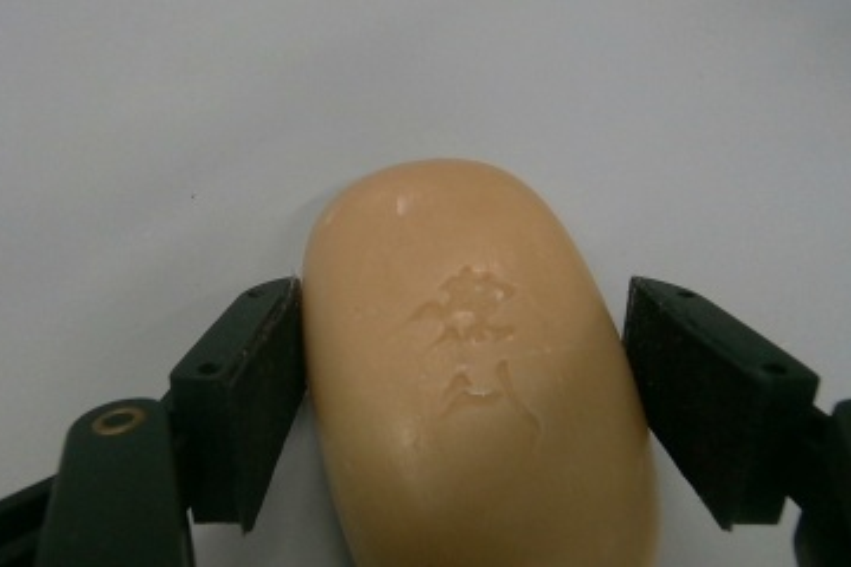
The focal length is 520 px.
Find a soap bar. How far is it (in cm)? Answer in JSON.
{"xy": [483, 435], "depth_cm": 7.3}
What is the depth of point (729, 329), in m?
0.075
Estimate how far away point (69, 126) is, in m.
0.129
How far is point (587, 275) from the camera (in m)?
0.091
